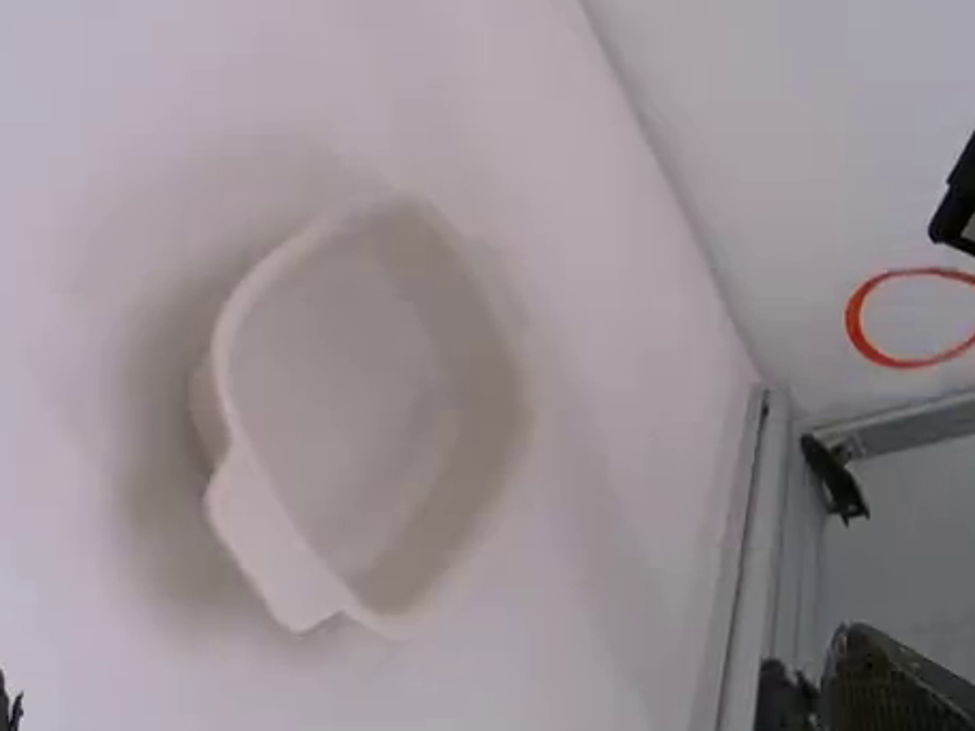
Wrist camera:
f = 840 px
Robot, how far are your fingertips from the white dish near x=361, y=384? Around 28.4 cm.
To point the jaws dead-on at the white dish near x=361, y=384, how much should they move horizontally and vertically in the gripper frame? 2.3 cm left, 9.9 cm down.
